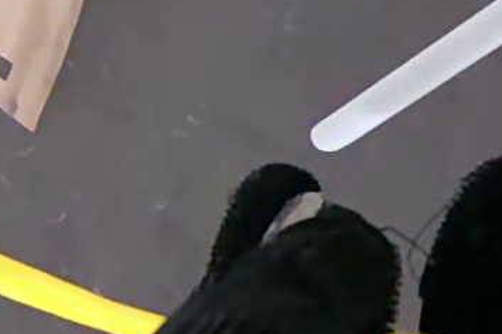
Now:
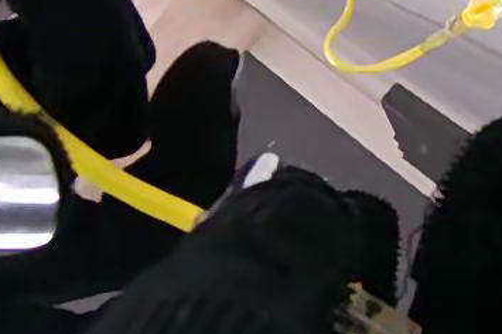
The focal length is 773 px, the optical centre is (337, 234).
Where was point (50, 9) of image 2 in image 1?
moved
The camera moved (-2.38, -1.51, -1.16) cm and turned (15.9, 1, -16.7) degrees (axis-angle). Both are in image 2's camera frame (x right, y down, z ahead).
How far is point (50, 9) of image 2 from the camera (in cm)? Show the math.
Same point in image 1: it moved, so can't triangulate
Depth by eye ≈ 17.0 cm
